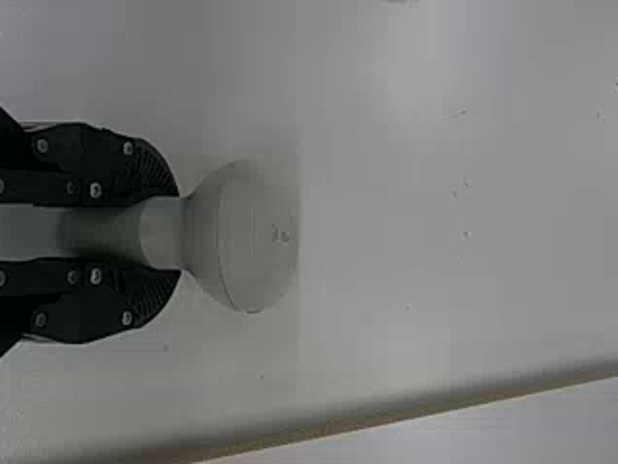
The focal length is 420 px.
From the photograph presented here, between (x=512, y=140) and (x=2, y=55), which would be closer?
(x=2, y=55)

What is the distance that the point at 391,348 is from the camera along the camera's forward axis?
10.27 inches

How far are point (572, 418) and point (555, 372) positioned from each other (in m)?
0.032

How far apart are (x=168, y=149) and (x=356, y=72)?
5.03 inches

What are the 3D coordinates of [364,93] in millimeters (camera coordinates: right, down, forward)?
(35, -88, 267)

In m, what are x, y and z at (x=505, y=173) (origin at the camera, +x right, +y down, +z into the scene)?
(0.143, -0.043, 0.305)

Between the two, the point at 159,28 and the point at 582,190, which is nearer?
the point at 159,28

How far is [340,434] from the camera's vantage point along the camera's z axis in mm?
232

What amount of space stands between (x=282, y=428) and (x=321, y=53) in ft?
0.732

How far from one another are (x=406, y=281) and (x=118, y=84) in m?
0.200

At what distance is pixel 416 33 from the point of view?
0.286 metres

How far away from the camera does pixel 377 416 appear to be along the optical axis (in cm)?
25.4

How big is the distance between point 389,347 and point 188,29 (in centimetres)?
21.9

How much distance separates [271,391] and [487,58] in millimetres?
276

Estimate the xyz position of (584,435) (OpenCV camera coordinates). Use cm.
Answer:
(19.4, 14.4, 29.3)

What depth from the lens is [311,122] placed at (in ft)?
0.829

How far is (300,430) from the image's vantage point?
0.238 m

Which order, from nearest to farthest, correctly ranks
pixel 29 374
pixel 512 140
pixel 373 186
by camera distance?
1. pixel 29 374
2. pixel 373 186
3. pixel 512 140

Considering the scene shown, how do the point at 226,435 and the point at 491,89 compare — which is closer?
the point at 226,435

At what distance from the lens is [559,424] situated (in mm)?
286

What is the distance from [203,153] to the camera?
227mm

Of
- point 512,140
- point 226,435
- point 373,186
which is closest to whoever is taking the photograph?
point 226,435

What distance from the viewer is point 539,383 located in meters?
0.302
